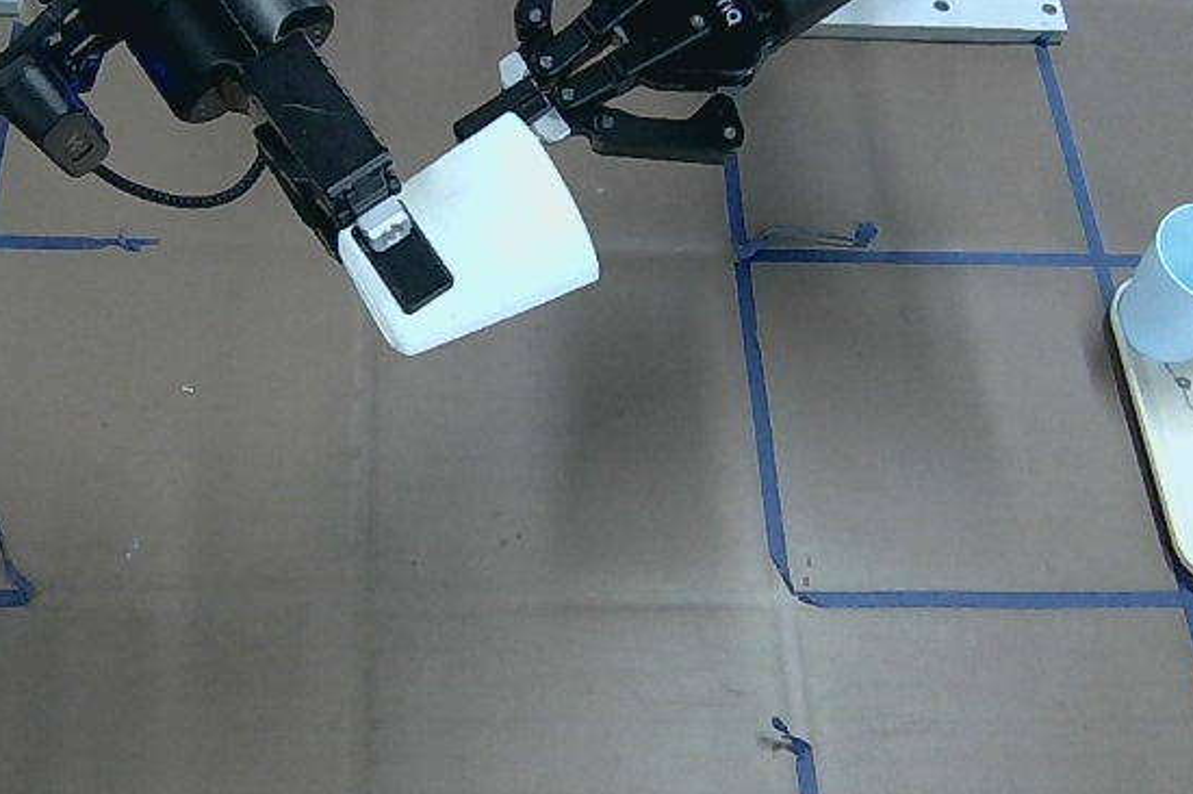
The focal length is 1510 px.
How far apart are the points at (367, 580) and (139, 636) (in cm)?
12.9
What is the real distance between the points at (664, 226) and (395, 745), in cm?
38.6
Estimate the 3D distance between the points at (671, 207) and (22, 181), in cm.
42.5
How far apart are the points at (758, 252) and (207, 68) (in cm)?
50.6
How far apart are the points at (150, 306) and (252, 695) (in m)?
0.260
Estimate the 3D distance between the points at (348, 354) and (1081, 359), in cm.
46.1
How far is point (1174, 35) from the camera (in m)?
1.100
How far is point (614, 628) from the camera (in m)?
0.851
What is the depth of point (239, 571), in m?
0.859
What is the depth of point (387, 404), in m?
0.912
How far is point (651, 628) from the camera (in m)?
0.852
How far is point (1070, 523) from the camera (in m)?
0.902
